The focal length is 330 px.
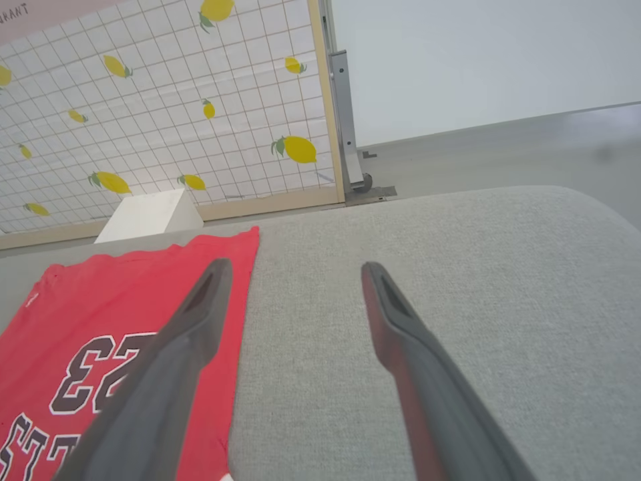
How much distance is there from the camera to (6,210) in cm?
102.4

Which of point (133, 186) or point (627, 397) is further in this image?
point (133, 186)

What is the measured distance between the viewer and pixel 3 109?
77.9 centimetres

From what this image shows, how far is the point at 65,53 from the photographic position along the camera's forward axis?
69.9 cm

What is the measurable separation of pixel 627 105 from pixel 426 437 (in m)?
1.380

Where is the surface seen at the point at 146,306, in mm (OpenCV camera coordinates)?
(-200, 76, 364)

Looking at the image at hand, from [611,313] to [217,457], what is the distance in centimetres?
34.7

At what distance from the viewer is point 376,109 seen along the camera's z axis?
101.6cm

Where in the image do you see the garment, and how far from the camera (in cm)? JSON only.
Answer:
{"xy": [91, 347], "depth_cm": 33.2}

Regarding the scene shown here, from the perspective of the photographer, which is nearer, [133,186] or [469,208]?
[469,208]

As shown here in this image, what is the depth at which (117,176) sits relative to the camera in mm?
941

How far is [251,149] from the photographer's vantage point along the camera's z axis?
891mm

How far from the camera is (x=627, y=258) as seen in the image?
0.343 m

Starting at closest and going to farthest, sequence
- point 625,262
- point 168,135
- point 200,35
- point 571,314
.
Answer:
point 571,314, point 625,262, point 200,35, point 168,135

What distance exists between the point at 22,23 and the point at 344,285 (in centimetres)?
92.4

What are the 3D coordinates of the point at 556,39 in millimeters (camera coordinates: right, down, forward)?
(614, -525, 897)

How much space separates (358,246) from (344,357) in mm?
137

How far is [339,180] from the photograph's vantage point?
3.175 ft
